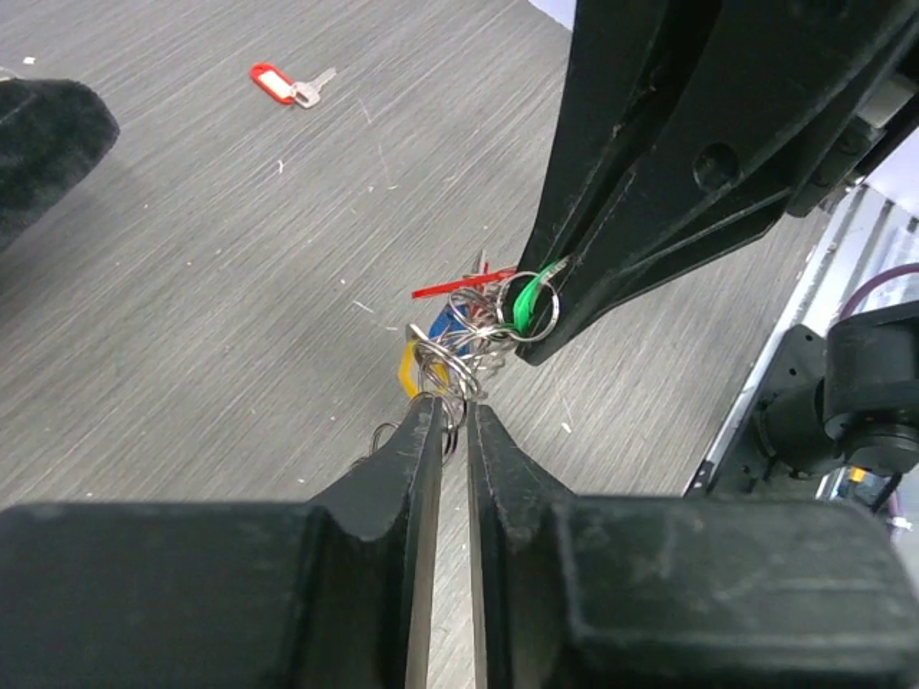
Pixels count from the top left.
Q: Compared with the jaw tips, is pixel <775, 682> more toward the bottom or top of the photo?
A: bottom
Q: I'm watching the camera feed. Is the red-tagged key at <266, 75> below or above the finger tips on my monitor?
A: above
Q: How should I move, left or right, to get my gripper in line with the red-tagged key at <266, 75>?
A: left
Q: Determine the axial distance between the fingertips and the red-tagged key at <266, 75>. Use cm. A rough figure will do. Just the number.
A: 40
